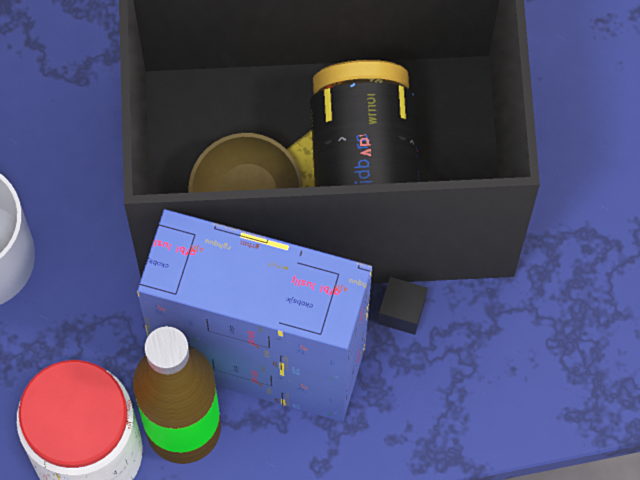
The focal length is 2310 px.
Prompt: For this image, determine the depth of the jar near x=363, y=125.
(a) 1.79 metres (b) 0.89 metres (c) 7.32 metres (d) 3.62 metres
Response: (a) 1.79 metres

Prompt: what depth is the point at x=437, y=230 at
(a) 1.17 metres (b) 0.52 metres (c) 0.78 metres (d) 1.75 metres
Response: (d) 1.75 metres

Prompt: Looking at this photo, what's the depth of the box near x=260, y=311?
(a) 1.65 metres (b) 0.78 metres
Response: (a) 1.65 metres

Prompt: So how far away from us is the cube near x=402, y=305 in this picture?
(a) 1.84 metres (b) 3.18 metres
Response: (a) 1.84 metres

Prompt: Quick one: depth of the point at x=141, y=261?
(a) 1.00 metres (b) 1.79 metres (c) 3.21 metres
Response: (b) 1.79 metres

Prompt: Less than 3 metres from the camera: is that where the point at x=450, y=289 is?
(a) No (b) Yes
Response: (b) Yes

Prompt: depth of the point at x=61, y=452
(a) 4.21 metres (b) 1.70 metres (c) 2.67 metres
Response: (b) 1.70 metres

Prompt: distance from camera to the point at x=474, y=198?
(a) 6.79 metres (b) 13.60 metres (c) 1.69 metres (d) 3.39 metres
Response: (c) 1.69 metres

